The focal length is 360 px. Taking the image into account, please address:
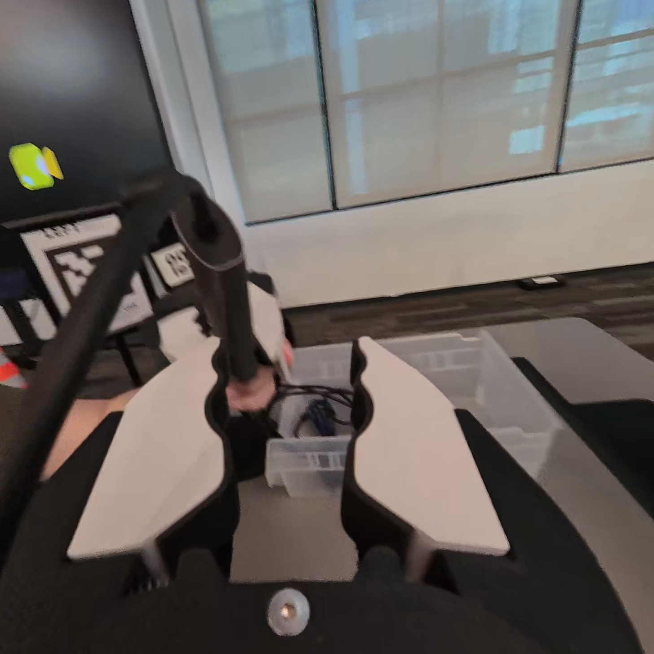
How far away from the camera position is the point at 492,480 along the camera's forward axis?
74 millimetres

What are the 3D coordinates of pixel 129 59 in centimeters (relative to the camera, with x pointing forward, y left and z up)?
(119.8, 64.7, 84.2)

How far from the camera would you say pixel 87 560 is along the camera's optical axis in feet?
0.17

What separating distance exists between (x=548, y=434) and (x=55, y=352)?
400 mm

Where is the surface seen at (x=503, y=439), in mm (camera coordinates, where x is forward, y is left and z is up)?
(356, -165, -113)

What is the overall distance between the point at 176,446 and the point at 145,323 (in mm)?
186

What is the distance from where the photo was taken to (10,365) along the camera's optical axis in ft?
4.70

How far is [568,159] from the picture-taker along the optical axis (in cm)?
278.3

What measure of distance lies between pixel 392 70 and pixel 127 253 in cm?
301.0

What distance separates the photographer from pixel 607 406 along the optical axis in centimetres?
51.5

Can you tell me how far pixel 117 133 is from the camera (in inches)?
50.01

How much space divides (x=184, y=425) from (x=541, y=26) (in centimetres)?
329.3

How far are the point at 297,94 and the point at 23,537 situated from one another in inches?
117.89

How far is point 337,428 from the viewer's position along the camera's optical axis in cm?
52.7

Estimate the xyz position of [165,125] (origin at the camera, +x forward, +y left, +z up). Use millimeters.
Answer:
(2267, 1014, 1206)

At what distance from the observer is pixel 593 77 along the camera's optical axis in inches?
103.07

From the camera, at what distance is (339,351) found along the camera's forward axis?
0.55m
